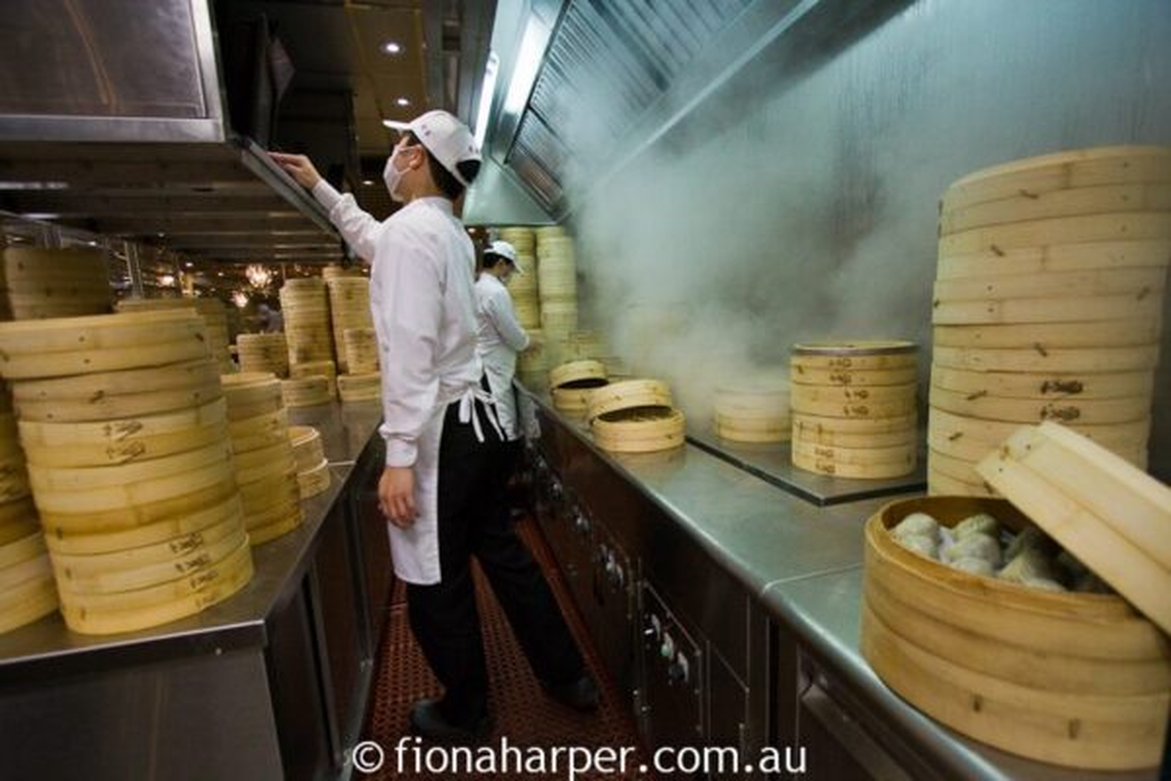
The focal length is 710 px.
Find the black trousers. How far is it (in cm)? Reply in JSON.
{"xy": [500, 567], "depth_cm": 196.4}
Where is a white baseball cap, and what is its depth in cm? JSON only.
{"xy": [447, 143], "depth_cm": 168.4}
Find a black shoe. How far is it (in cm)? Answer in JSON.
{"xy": [444, 727], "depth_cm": 190.0}
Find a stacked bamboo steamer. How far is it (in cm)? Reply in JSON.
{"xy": [1049, 303], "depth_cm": 104.8}
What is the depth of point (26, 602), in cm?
112.3
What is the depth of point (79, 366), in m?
1.023
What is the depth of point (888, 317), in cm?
177.6
